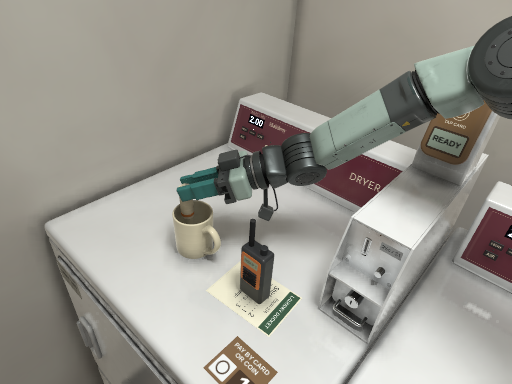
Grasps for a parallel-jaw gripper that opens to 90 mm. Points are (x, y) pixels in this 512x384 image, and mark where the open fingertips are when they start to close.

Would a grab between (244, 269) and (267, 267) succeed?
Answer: No

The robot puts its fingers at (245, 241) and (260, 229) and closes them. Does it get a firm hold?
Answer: Yes

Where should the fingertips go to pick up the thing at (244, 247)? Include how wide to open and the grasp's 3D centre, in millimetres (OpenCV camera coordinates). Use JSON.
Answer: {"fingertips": [[243, 228], [279, 248]], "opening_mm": 73, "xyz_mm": [8, 76, 587]}

